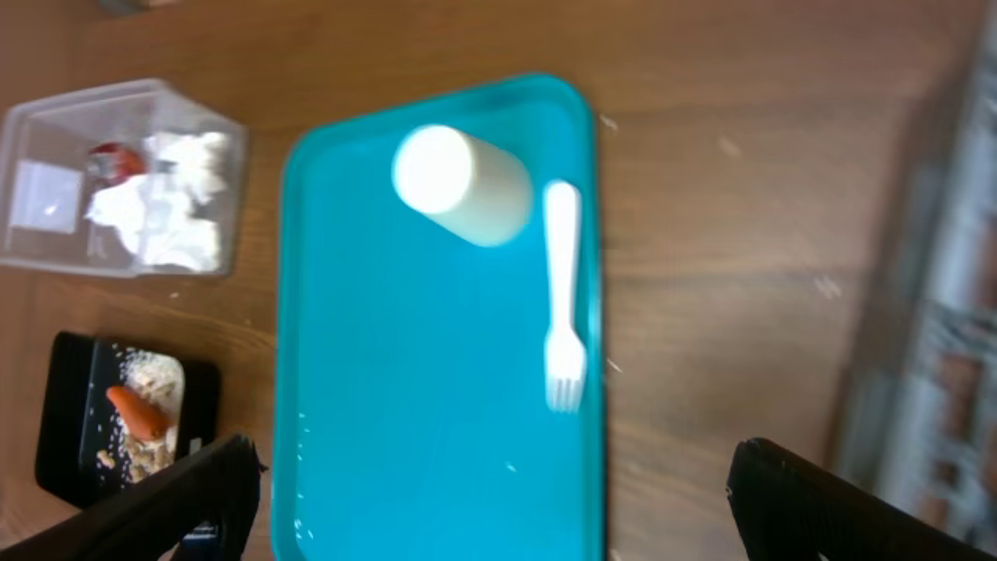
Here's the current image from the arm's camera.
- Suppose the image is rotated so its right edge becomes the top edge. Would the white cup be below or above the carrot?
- above
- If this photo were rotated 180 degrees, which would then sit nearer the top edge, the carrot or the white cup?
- the carrot
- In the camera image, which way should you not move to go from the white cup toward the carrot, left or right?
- right
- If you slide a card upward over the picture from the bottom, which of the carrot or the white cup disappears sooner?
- the carrot
